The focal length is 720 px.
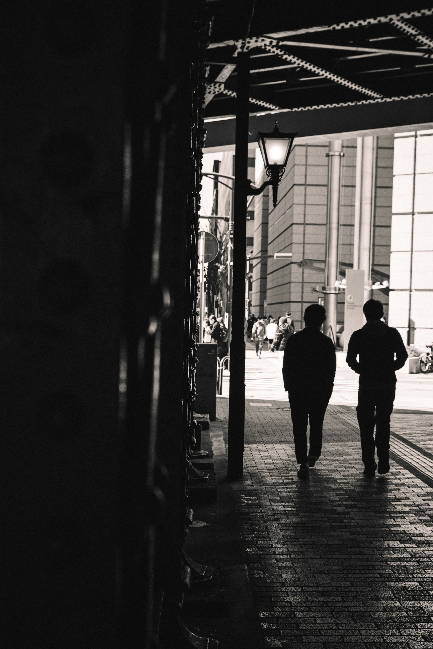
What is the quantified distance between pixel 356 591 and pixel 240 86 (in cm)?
564

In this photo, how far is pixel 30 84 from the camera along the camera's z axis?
2.18 ft

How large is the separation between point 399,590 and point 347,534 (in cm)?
124

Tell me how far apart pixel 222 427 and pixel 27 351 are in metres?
11.9

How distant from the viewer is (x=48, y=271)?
0.67 m

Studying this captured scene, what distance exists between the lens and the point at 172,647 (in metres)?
3.14

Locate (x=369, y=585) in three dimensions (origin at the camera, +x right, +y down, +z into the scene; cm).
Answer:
(100, 171, 470)

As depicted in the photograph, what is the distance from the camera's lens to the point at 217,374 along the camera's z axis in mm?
15211

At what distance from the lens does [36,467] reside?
696 millimetres

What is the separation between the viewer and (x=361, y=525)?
240 inches

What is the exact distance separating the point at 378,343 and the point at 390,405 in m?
0.72

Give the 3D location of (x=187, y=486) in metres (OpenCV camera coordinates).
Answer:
(-0.26, 1.45, 6.45)

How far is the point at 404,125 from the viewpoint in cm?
1005

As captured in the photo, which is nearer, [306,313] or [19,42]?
[19,42]

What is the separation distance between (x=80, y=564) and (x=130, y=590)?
13cm

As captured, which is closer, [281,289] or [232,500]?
[232,500]

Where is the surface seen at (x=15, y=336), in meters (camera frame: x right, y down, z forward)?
(-0.19, 0.01, 0.68)

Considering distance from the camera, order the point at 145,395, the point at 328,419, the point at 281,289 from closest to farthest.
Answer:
the point at 145,395 → the point at 328,419 → the point at 281,289

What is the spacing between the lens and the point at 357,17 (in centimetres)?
667

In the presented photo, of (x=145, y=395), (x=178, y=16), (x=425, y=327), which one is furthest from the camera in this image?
(x=425, y=327)

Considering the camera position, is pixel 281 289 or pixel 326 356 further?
pixel 281 289

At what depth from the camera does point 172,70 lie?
3.06m

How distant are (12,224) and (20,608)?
372 mm
